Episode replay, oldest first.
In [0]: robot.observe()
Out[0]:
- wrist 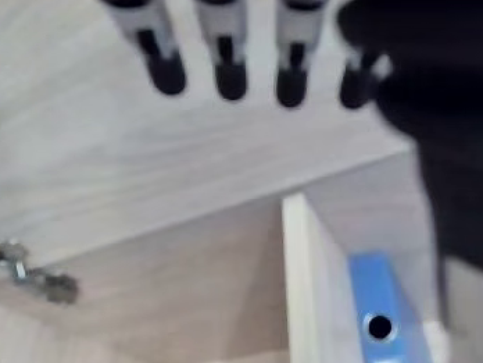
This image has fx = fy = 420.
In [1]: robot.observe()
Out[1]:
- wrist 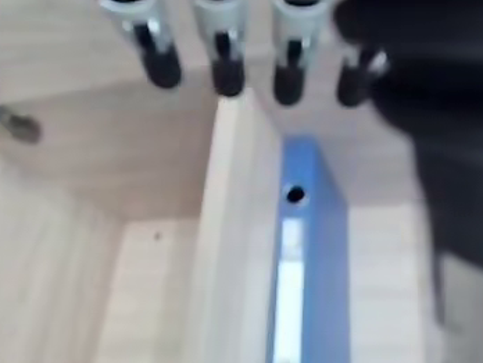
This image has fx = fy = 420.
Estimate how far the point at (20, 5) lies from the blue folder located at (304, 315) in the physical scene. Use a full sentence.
Measured point to point, the blue folder located at (304, 315) and the point at (20, 5) are 13.5 in apart.
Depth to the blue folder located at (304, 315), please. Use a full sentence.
The blue folder located at (304, 315) appears at a camera distance of 14.6 in.
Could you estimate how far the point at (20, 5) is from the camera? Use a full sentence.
Measured from the camera, the point at (20, 5) is 13.5 in away.
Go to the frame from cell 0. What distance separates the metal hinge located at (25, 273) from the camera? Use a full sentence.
The z-distance from the camera to the metal hinge located at (25, 273) is 16.0 in.
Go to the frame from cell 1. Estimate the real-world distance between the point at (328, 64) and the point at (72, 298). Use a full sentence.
The distance separating the point at (328, 64) and the point at (72, 298) is roughly 20.5 in.
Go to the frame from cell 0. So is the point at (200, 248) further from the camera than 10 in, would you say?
yes
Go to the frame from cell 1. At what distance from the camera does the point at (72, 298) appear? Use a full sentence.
The image puts the point at (72, 298) at a depth of 25.6 in.
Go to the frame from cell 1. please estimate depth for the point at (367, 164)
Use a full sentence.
Seen from the camera, the point at (367, 164) lies at a depth of 19.7 in.
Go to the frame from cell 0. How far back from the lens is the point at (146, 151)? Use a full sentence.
The point at (146, 151) is at a depth of 11.4 in.
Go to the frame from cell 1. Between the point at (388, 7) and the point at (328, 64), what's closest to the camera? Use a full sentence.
Between the point at (388, 7) and the point at (328, 64), the one closer to the camera is the point at (388, 7).
